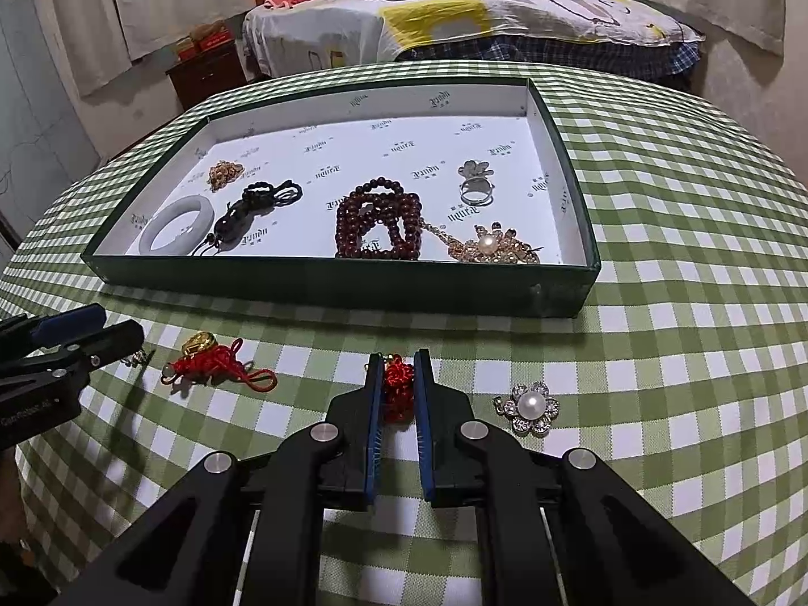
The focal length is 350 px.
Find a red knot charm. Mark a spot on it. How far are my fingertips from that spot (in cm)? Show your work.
Where the fingertips would meet: at (401, 373), depth ≈ 12.9 cm
Red knot charm: at (398, 386), depth ≈ 12.2 cm
Forward = object depth − fingertip depth = 12.2 − 12.9 = -0.7 cm
Right of the fingertips ≈ -0.1 cm
Down from the fingertips ≈ 0.3 cm
Distance = √(forward² + right² + down²) = √((-0.7)² + (-0.1)² + 0.3²) = 0.8 cm
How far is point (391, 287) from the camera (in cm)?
14.1
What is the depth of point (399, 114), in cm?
28.2
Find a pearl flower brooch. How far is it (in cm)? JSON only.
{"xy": [531, 407], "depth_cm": 11.4}
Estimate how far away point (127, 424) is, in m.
0.131
